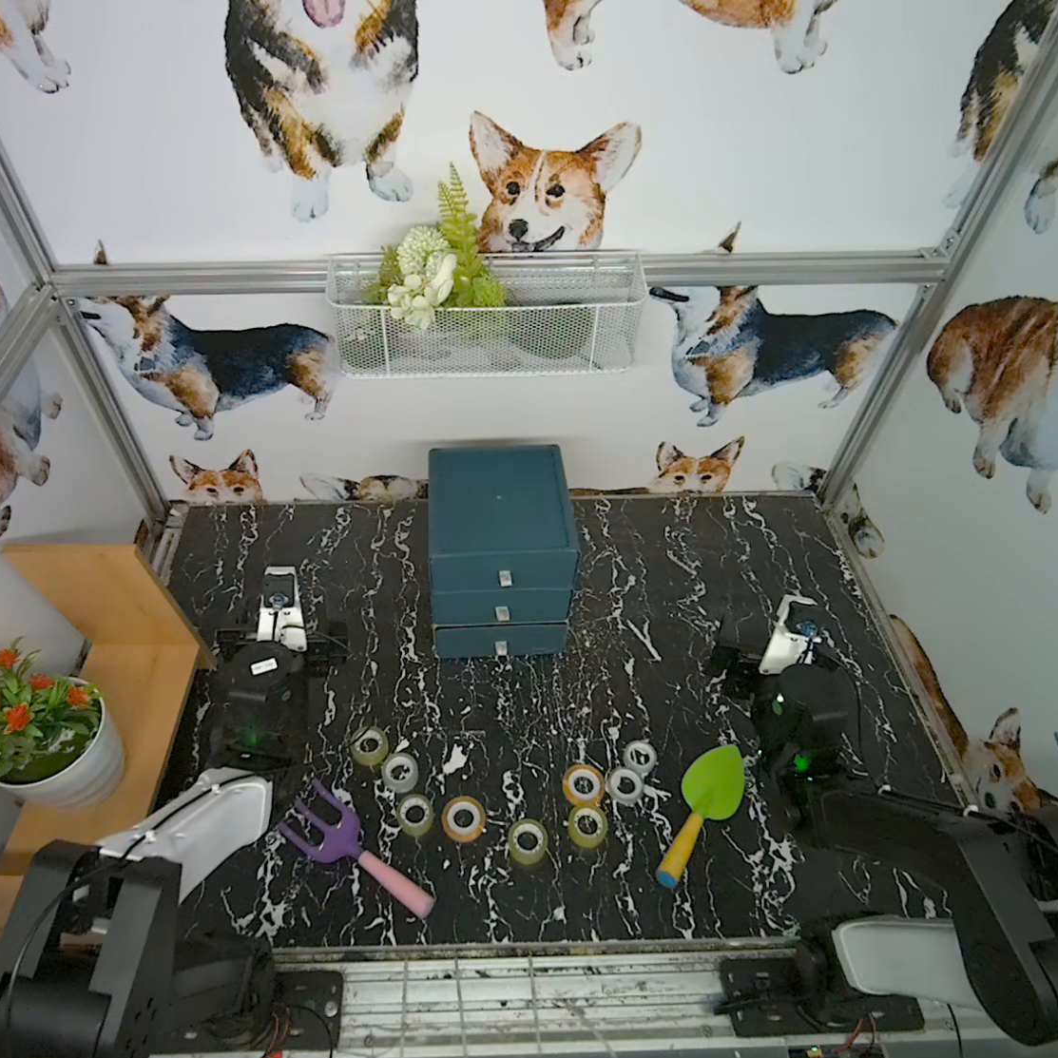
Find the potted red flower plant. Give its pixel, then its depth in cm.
(54, 743), 76.7 cm
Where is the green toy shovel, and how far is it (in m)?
(713, 787), 0.914 m
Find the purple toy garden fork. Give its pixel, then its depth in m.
(339, 840), 0.867 m
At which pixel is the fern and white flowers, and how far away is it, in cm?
(426, 270), 80.6 cm
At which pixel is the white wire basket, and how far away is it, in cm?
(562, 315), 86.2 cm
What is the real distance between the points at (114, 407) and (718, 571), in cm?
97.6
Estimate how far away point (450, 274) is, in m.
0.796
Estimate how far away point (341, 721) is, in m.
0.975
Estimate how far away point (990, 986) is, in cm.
45.7
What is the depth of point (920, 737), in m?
0.959
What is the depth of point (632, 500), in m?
1.254
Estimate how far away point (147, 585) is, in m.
0.834
